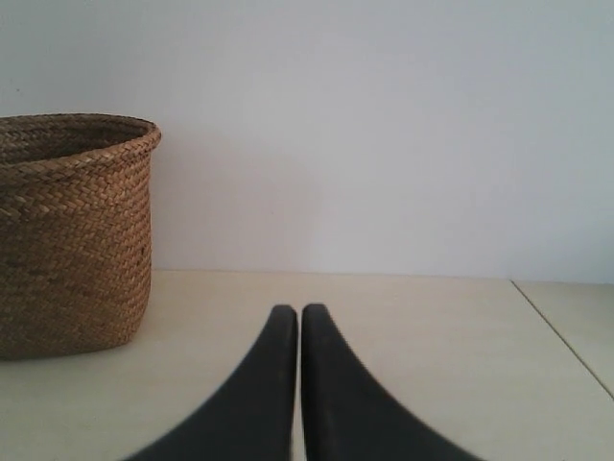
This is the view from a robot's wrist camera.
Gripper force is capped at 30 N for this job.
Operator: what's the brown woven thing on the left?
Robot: It's a basket, partly cut off by the edge of the photo.
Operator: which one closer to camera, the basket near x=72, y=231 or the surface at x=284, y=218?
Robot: The basket near x=72, y=231
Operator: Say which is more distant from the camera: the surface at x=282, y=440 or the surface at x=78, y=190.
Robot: The surface at x=78, y=190
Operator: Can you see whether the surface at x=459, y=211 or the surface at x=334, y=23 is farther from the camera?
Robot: The surface at x=459, y=211
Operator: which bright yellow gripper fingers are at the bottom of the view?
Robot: They're dark, not yellow.
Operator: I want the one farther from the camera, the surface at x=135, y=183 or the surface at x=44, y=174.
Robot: The surface at x=135, y=183
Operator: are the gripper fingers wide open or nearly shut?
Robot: They're nearly shut, with only a thin gap between them.
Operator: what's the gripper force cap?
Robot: 30 N
